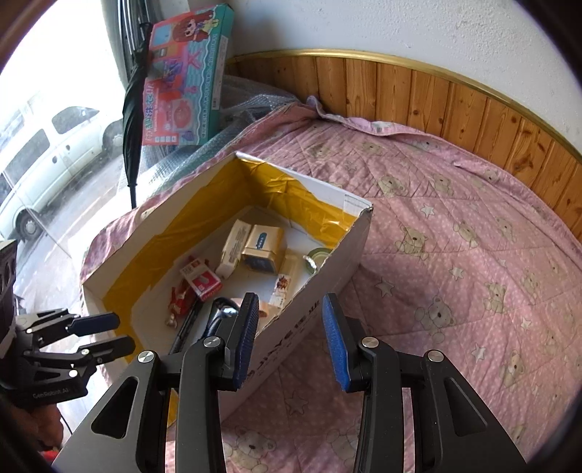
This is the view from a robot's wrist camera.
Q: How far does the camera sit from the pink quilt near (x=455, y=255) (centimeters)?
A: 28.9 centimeters
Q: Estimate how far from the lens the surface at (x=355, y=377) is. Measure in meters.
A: 0.063 meters
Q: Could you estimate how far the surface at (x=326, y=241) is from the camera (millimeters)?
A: 318 millimeters
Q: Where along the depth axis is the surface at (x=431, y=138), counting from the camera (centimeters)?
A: 41.3 centimeters
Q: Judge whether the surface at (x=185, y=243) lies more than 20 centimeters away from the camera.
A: yes
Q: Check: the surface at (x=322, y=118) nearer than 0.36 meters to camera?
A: no
